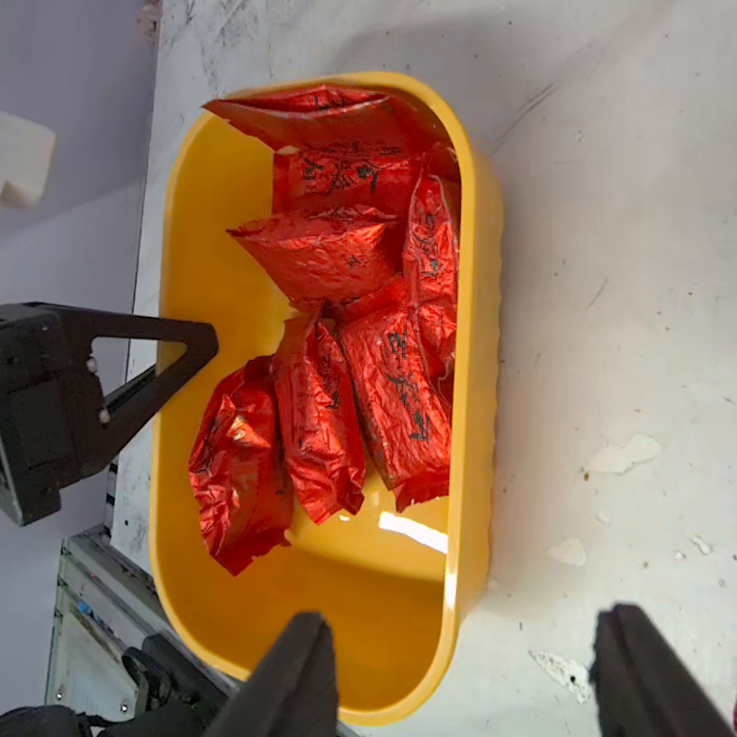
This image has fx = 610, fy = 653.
<question>Before I do anything, I need to know how wide the crinkled red sachet seen at 239,486 is.
[a] 1.6 in [b] 0.9 in [c] 0.5 in</question>
<answer>[a] 1.6 in</answer>
<question>I'm wondering how far the shallow yellow plastic storage box seen at 390,572 is from the crinkled red sachet seen at 239,486.
[a] 15.6 in [b] 3.4 in [c] 7.3 in [d] 33.6 in</question>
<answer>[b] 3.4 in</answer>
<question>Measure longest side of the crinkled red sachet seen at 239,486.
[a] 13.7 in [b] 3.4 in [c] 6.8 in</question>
<answer>[b] 3.4 in</answer>
